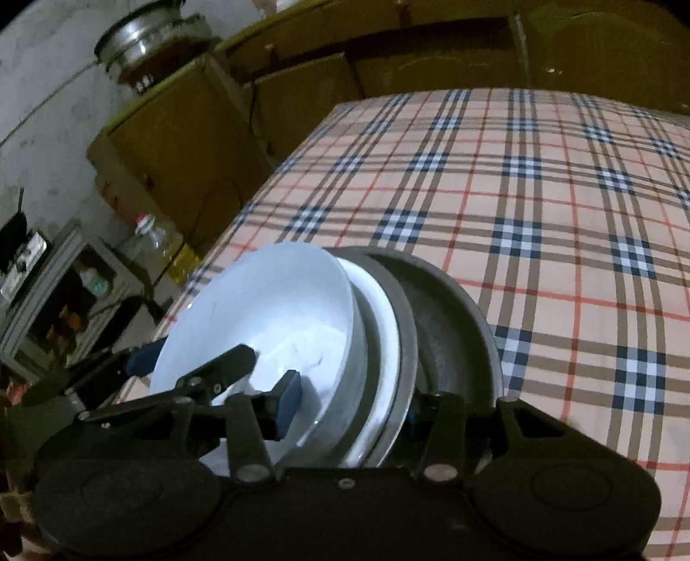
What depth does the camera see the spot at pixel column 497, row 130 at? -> 29.9 cm.
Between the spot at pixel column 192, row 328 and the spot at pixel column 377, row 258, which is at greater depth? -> The spot at pixel column 377, row 258.
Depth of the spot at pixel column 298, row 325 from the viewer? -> 16.7 cm.
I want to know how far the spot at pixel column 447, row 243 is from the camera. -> 23.4 cm.
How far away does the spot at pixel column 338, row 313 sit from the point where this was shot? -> 14.9 cm.
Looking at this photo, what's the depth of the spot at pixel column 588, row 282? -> 17.0 cm.
